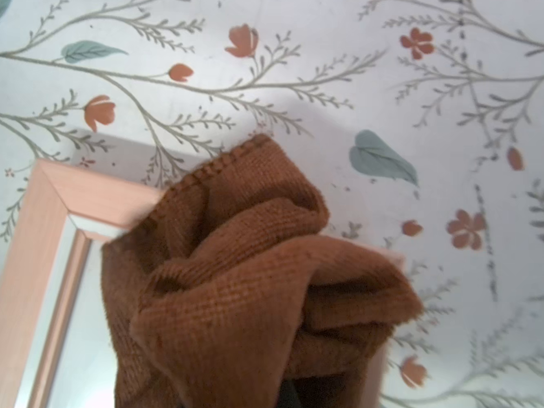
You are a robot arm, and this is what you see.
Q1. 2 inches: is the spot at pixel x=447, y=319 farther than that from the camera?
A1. yes

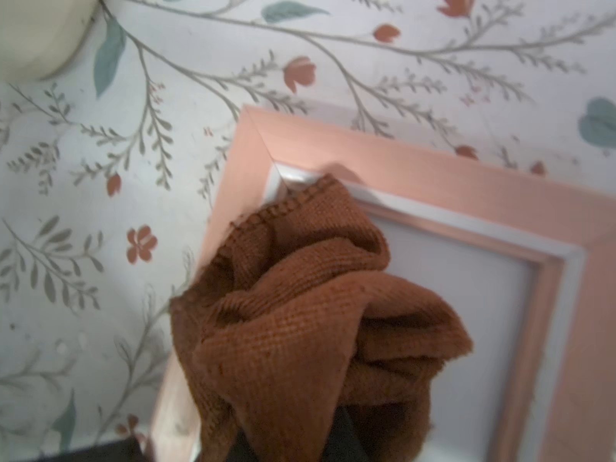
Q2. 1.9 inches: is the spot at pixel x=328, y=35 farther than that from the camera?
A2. yes

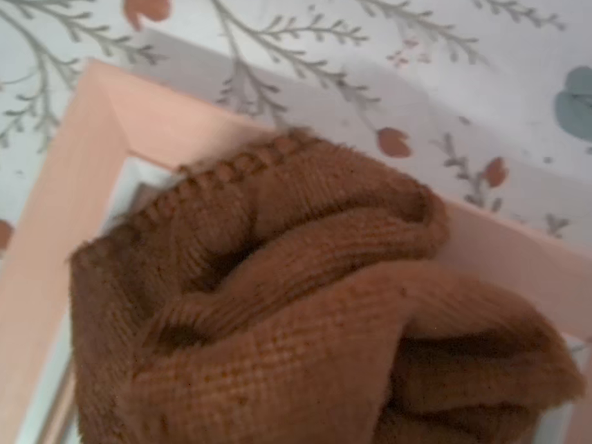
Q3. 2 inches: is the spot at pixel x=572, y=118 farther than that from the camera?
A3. yes

